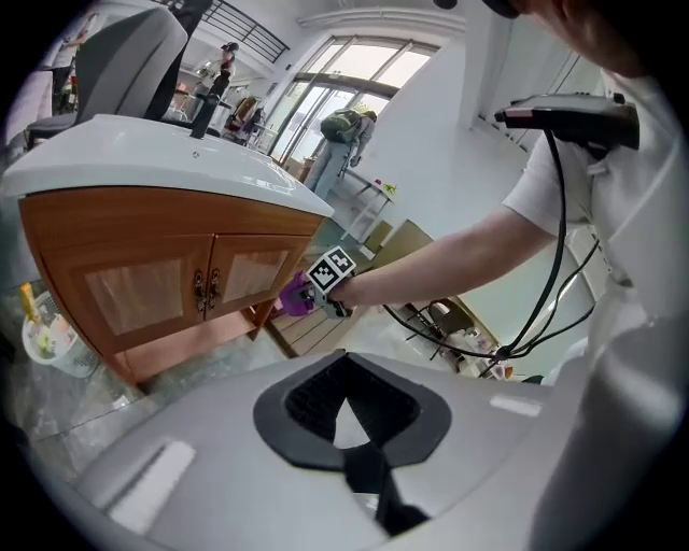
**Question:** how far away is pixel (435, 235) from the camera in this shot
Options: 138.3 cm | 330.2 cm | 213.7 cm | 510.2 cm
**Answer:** 213.7 cm

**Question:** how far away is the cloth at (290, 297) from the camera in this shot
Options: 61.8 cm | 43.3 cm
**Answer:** 43.3 cm

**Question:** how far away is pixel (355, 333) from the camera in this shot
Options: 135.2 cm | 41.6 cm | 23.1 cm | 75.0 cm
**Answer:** 135.2 cm

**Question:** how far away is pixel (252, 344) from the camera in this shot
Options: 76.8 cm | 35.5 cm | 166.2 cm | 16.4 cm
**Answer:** 76.8 cm

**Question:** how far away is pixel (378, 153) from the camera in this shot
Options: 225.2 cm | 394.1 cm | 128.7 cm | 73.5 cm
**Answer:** 225.2 cm

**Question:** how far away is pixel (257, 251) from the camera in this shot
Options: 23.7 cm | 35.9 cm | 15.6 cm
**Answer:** 35.9 cm

